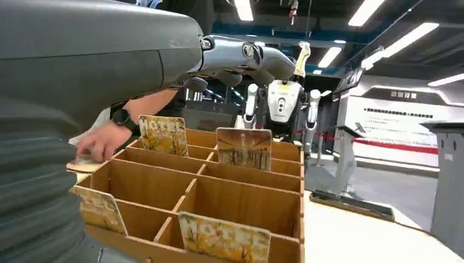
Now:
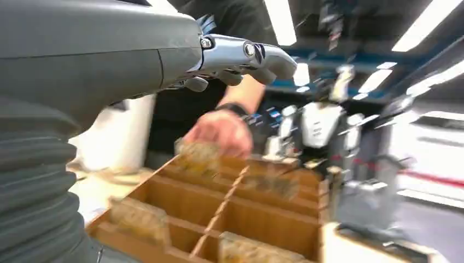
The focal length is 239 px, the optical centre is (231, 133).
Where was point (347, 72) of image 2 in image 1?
[304, 49]
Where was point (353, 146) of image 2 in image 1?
[315, 119]
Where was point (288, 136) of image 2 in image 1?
[253, 113]
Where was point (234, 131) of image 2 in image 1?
moved
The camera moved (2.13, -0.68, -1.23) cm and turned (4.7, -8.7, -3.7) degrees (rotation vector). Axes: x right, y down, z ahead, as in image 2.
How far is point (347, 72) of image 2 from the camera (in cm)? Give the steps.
Same point in image 1: (304, 49)
Lens distortion: small
Corrected for the turn = (304, 49) rotated by (-4.7, 8.7, 3.7) degrees = (348, 72)
Disparity in x = 348 - 347 = 1 px, too small to triangulate
Depth by eye ≈ 183.4 cm
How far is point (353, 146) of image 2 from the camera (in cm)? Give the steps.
Same point in image 1: (315, 119)
Lens distortion: small
Corrected for the turn = (315, 119) rotated by (-4.7, 8.7, 3.7) degrees = (359, 145)
Disparity in x = 359 - 353 = 6 px, too small to triangulate
Depth by eye ≈ 185.0 cm
